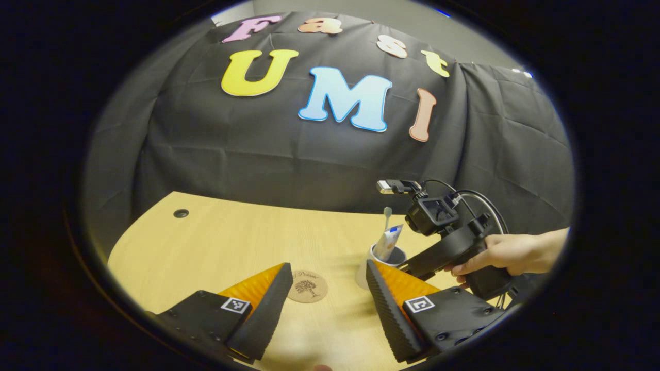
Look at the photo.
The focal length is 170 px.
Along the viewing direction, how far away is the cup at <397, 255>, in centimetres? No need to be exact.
32 cm.
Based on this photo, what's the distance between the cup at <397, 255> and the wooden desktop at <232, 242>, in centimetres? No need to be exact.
40 cm.
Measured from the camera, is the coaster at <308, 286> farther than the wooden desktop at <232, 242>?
Nope.
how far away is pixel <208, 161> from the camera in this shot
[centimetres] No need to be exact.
58 cm.
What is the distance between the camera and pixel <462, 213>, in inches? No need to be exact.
28 in.
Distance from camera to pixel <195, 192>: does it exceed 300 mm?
Yep.
